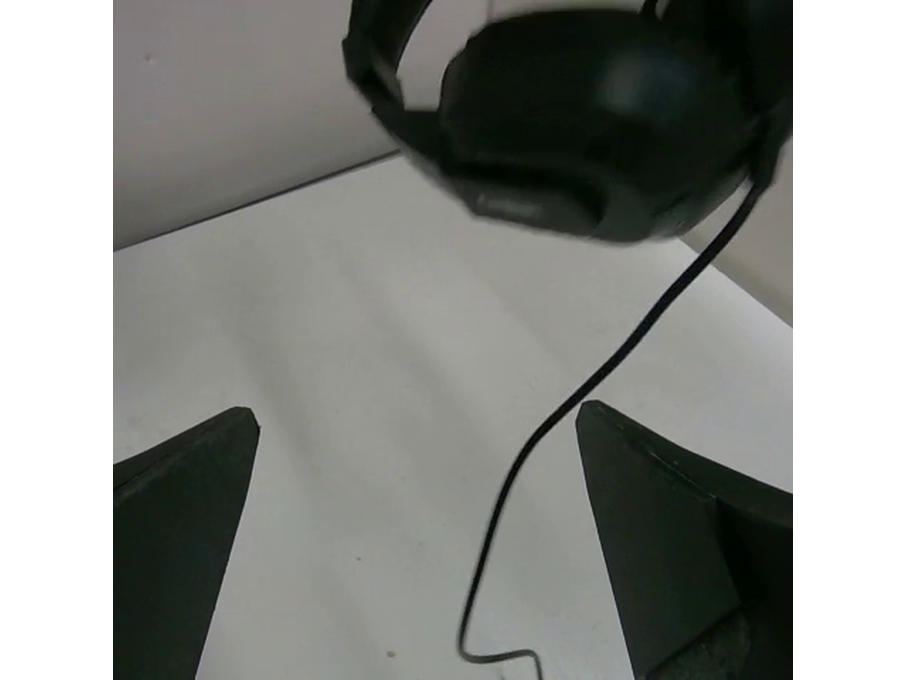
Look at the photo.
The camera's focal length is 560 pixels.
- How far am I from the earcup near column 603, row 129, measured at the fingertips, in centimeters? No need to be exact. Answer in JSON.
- {"result_cm": 9}
